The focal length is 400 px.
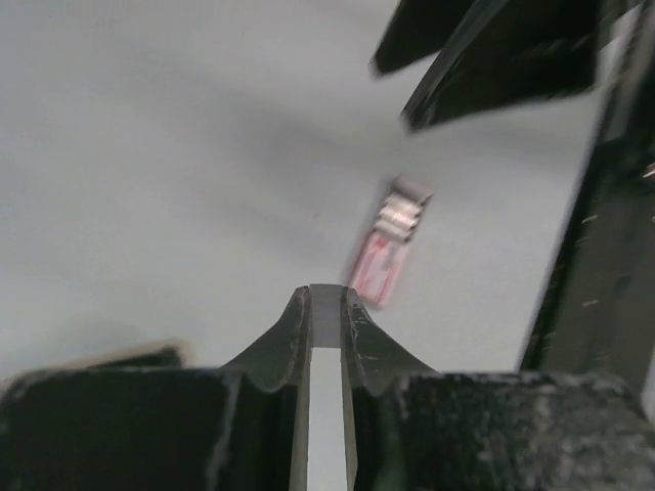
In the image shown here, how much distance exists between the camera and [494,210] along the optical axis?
0.415m

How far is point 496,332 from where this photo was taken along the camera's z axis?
1.327 feet

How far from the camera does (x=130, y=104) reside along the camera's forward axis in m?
0.377

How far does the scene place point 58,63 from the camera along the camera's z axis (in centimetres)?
37.2

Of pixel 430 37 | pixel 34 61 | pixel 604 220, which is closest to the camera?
pixel 430 37

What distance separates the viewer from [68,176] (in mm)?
365

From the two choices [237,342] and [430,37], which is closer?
[430,37]

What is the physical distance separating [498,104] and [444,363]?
0.281 m

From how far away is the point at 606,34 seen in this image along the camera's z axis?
0.162 metres

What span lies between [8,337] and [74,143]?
0.597ft

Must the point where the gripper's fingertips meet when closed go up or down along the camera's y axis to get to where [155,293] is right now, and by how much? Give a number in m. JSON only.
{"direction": "down", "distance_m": 0.023}

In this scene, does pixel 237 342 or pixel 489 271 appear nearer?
pixel 237 342

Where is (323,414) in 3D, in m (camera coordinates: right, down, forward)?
(-0.007, 0.156, 0.375)

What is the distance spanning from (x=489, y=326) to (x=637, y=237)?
19.2cm

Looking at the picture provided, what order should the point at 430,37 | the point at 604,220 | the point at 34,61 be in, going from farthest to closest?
1. the point at 604,220
2. the point at 34,61
3. the point at 430,37

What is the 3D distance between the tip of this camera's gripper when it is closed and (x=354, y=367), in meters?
0.065

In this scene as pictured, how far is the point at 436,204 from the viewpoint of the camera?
1.334 feet

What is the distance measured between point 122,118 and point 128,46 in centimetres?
7.2

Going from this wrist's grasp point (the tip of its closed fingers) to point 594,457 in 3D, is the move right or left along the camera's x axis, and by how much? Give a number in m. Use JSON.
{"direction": "right", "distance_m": 0.022}

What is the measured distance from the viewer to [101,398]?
3.4 centimetres

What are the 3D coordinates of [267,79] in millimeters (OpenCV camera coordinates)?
(-63, -168, 394)

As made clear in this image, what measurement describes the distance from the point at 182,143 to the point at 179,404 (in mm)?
386

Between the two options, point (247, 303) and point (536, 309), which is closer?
point (247, 303)

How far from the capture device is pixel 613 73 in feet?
1.456

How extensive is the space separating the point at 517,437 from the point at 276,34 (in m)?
0.440

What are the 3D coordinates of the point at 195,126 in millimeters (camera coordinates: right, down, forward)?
(-130, -118, 382)

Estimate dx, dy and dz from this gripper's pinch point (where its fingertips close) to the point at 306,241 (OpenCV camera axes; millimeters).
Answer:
(-22, -24, 237)
